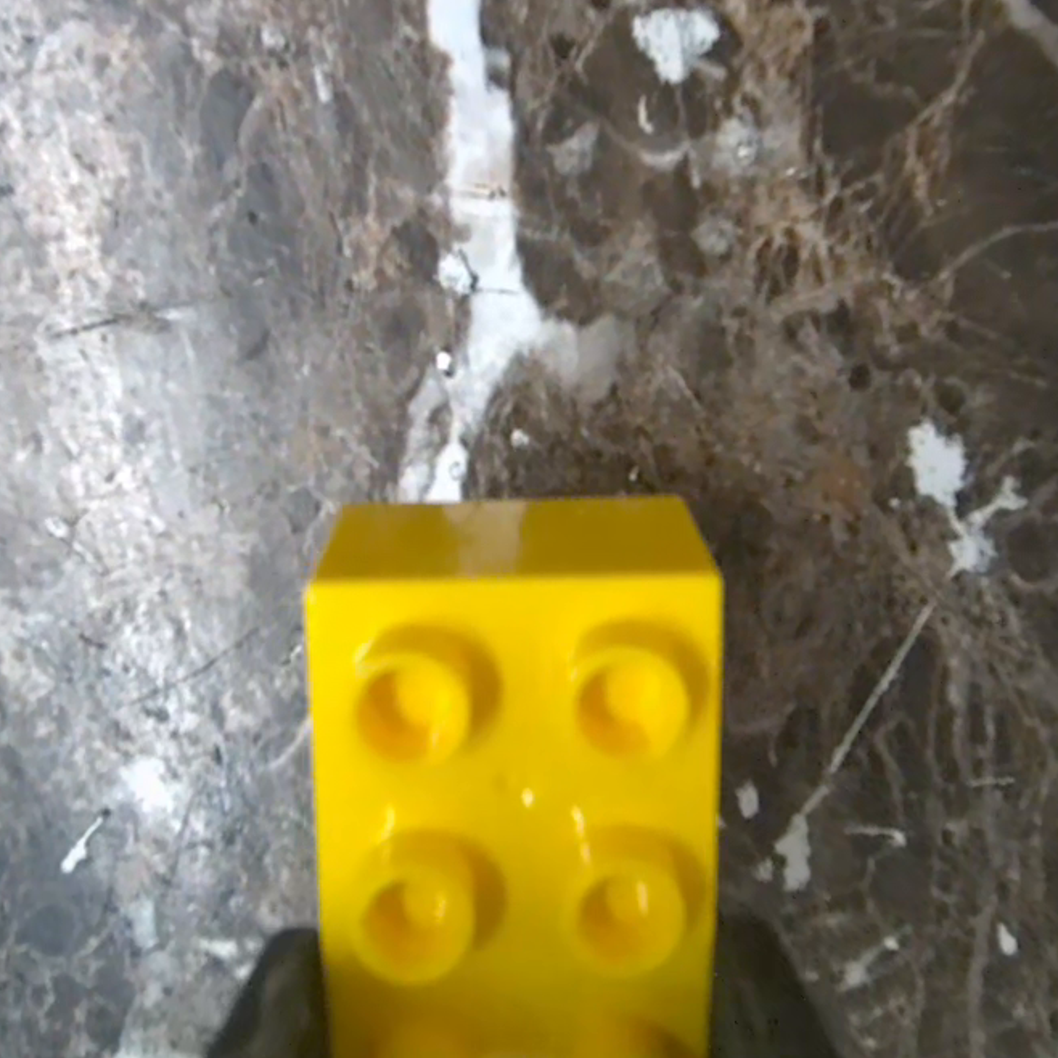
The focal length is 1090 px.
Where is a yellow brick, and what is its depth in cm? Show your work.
Pixel: (516, 631)
Endpoints: (317, 843), (714, 830)
Size in pixels = √((714 - 317)² + (843 - 830)²) = 397 px
Physical size ≈ 3.1 cm
Distance from the camera = focal length · physical size / size in pixels = 1090 · 3.1 / 397 = 8.5 cm
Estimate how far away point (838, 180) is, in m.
0.140
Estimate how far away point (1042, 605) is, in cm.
14.9
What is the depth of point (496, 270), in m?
0.141
